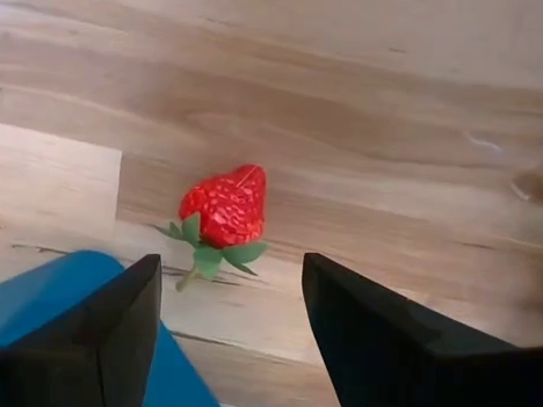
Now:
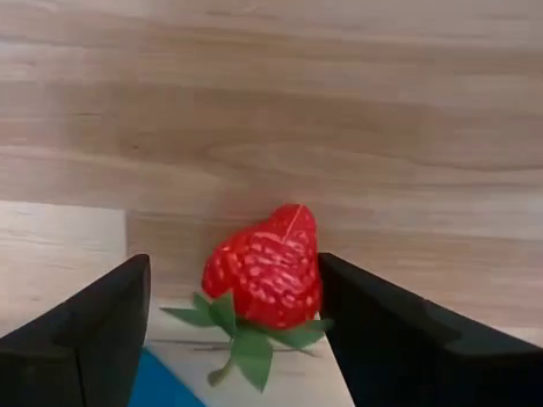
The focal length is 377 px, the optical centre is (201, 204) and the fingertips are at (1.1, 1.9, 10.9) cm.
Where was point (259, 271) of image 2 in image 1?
[217, 202]
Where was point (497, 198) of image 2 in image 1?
[393, 182]
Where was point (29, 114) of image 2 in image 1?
[66, 70]
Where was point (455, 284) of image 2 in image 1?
[356, 246]
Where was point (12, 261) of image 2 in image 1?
[33, 179]
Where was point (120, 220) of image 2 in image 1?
[117, 159]
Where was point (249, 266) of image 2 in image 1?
[211, 198]
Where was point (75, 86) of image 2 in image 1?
[102, 55]
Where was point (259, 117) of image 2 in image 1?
[228, 97]
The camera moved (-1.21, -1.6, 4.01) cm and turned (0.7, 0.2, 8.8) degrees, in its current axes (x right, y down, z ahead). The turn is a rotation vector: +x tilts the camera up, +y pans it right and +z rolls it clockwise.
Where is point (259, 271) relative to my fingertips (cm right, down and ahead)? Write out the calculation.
Match in image 1: (217, 202)
Lens distortion: small
With the camera's turn undone = (217, 202) rotated by (-0.7, -0.2, -8.8) degrees = (216, 204)
Shift in y = 204 - 271 = -67 px
Pixels from centre = 204 - 204 = 0 px
Depth = (focal length * move down - pixels from centre * move ahead) / shift = (377 * (-1.6) - 0 * 4.01) / (-67) = (-603.2 - 0) / (-67) = -603.2 / (-67) = 9.0 cm
Right of the camera = (x - centre x) * depth / focal length = (259 - 201) * 9.0 / 377 = 1.4 cm
Down from the camera = (y - centre y) * depth / focal length = (271 - 204) * 9.0 / 377 = 1.6 cm
Offset = (right, down, depth) - fingertips = (1.4, 1.6, 9.0) - (1.1, 1.9, 10.9) = (0.3, -0.3, -1.9) cm
Would the fingertips close on that exact spot? yes
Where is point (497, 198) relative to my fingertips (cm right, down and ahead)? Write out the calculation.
Match in image 1: (393, 182)
Lens distortion: small
With the camera's turn undone = (393, 182) rotated by (-0.7, -0.2, -8.8) degrees = (386, 158)
Shift in x = 386 - 497 = -111 px
Pixels from centre = 386 - 201 = 185 px
Depth = (focal length * move right - pixels from centre * move ahead) / shift = (377 * (-1.21) - 185 * 4.01) / (-111) = (-456.17 - 741.85) / (-111) = -1198.02 / (-111) = 10.8 cm
Right of the camera = (x - centre x) * depth / focal length = (497 - 201) * 10.8 / 377 = 8.5 cm
Down from the camera = (y - centre y) * depth / focal length = (198 - 204) * 10.8 / 377 = -0.2 cm
Offset = (right, down, depth) - fingertips = (8.5, -0.2, 10.8) - (1.1, 1.9, 10.9) = (7.4, -2.1, -0.1) cm
Would the fingertips close on that exact spot? no
